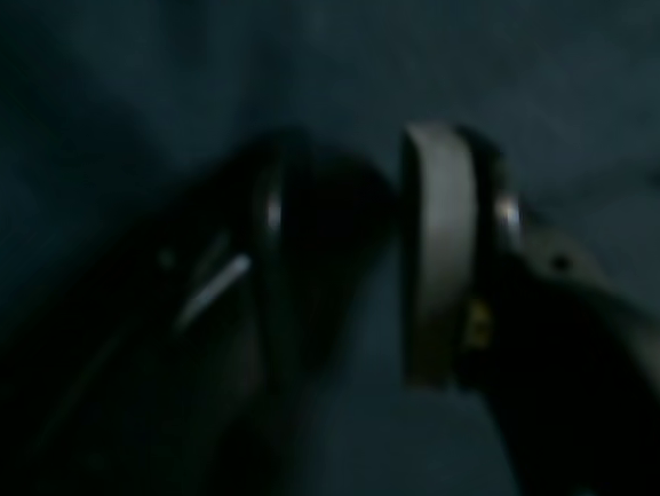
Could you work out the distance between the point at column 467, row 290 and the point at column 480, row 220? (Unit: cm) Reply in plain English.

Somewhere around 1.1 centimetres.

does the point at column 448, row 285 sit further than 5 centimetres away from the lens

yes

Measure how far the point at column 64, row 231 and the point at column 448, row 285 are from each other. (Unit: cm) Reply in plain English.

Somewhere around 5.9 centimetres.

